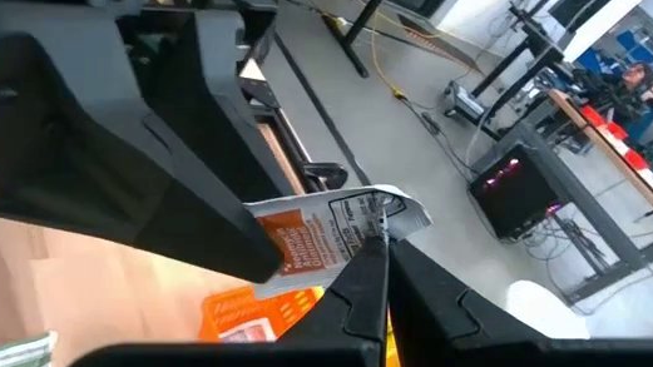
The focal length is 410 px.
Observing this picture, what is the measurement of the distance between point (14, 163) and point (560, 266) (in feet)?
11.03

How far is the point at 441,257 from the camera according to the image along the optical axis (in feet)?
7.07

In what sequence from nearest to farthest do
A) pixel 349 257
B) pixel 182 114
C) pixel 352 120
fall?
1. pixel 349 257
2. pixel 182 114
3. pixel 352 120

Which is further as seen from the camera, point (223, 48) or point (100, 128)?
point (223, 48)

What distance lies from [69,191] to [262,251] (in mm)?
51

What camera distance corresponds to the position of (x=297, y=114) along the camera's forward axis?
221.8 centimetres

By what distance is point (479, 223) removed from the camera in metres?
2.63

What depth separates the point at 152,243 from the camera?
0.354ft

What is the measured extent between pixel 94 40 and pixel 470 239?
2.56 metres

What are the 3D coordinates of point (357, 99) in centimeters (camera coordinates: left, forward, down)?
(-21.7, 275.0, -56.9)

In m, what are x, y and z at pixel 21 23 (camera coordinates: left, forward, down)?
(0.057, 0.079, -0.030)

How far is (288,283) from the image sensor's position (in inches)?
4.59

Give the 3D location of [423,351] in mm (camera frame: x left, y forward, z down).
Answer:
(-17, 70, 29)

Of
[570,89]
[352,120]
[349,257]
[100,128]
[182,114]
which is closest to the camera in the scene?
[100,128]

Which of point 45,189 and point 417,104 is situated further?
point 417,104

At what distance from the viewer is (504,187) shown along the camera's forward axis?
2.67 metres

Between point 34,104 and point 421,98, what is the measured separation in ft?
11.60

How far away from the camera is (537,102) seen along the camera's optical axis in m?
3.11

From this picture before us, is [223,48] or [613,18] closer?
[223,48]

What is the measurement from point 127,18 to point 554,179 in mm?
2806

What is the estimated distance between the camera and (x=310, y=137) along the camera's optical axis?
2.16 metres

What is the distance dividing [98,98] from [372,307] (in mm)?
74

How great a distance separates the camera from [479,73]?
428.5 centimetres
